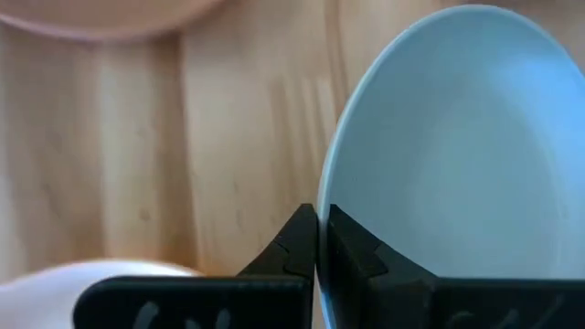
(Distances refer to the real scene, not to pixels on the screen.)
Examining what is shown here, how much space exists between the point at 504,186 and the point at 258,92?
0.15 metres

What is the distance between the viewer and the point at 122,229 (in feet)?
0.51

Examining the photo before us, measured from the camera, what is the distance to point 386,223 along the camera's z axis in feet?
0.42

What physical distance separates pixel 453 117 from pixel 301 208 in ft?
0.31

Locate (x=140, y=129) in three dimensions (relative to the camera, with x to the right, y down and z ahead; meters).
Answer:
(-0.085, -0.021, 0.162)

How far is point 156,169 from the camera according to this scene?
0.16m

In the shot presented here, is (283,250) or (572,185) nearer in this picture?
(283,250)

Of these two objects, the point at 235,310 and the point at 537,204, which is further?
the point at 537,204

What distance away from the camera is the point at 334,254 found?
3.23 inches

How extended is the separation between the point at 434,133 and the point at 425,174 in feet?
0.06

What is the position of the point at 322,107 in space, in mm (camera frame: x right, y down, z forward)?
(18, -38, 188)

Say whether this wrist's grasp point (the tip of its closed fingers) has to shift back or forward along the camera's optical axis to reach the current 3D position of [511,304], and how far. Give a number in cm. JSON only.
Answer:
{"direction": "back", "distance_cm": 7.3}

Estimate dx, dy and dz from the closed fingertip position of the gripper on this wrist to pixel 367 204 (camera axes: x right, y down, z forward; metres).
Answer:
(0.020, -0.004, 0.012)

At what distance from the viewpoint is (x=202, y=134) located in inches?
6.69

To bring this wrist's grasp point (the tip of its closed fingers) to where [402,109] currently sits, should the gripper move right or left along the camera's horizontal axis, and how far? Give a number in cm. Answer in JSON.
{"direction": "right", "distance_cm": 3.6}

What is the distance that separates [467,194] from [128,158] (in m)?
0.18

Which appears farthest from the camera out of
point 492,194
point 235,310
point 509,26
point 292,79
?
point 292,79

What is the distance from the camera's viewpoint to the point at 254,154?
176 mm

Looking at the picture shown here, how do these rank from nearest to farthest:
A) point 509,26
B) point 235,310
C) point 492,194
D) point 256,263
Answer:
point 235,310 → point 256,263 → point 509,26 → point 492,194

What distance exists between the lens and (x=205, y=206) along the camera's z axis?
167 millimetres

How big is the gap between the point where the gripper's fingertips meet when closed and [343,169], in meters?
0.02

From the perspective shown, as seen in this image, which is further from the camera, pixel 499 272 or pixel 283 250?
pixel 499 272

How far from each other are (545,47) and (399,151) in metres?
0.10

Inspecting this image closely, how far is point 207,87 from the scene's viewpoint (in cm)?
17.3

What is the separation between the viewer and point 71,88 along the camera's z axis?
0.513 ft

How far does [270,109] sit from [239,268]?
3.74 inches

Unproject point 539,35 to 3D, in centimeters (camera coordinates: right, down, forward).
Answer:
(11.9, -6.4, 14.2)
